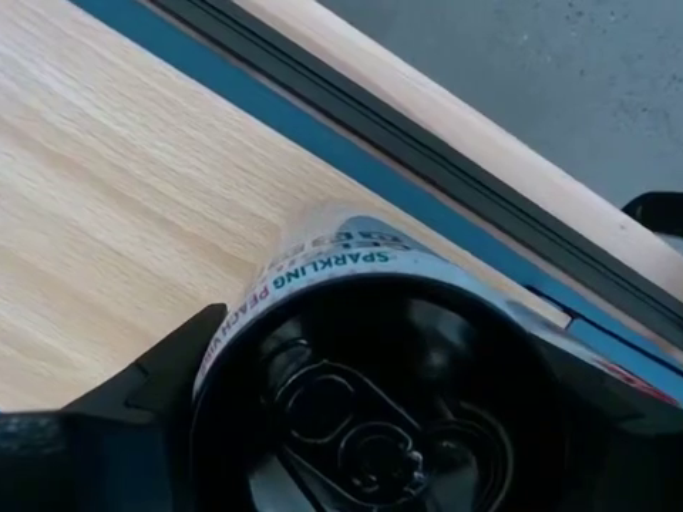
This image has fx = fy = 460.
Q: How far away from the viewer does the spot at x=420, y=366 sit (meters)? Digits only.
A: 0.075
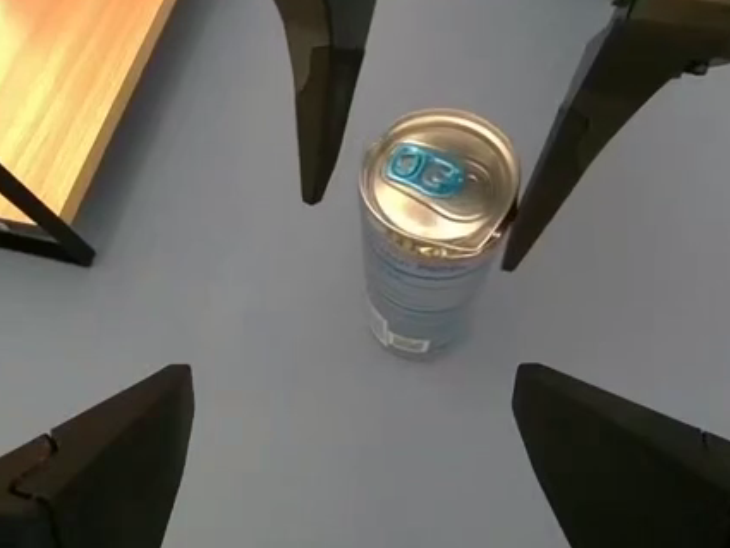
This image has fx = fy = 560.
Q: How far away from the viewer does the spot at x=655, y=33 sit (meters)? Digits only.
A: 0.126
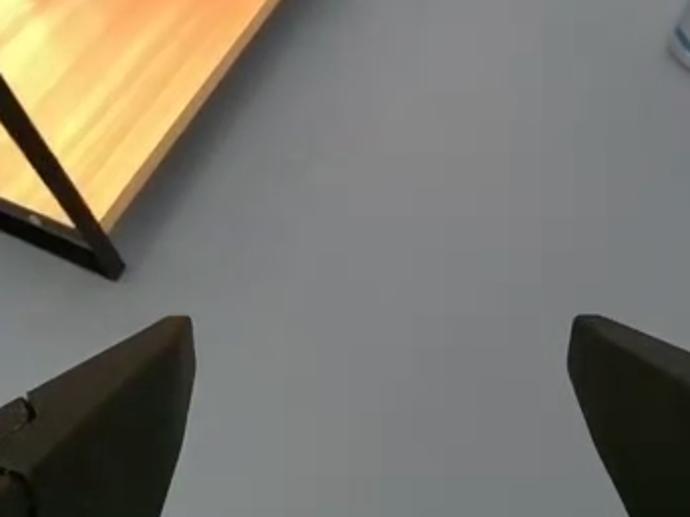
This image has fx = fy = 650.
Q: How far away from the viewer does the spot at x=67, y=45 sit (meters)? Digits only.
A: 0.362
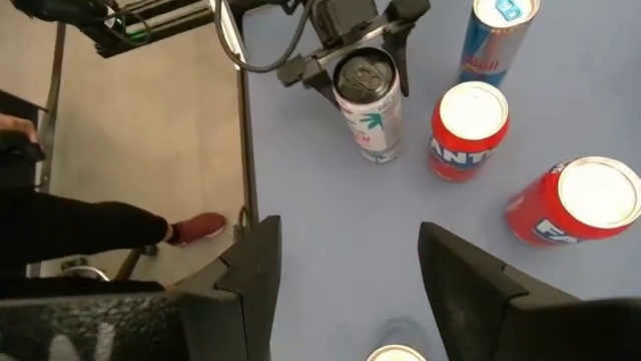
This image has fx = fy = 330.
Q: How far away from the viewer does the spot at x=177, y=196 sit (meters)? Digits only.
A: 1.509
